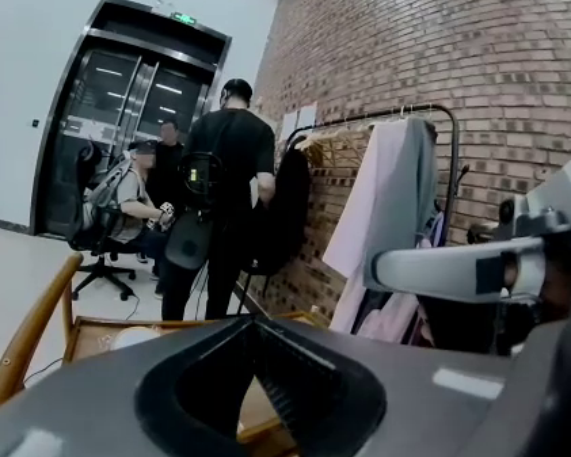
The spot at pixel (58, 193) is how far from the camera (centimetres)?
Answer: 153.8cm.
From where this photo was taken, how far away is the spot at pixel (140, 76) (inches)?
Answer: 71.8in.
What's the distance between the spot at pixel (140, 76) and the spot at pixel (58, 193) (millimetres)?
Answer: 1830mm.
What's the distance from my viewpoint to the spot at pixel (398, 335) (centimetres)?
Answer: 53.5cm.
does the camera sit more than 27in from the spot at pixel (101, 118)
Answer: Yep.
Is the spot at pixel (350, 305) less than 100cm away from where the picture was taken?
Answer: Yep.
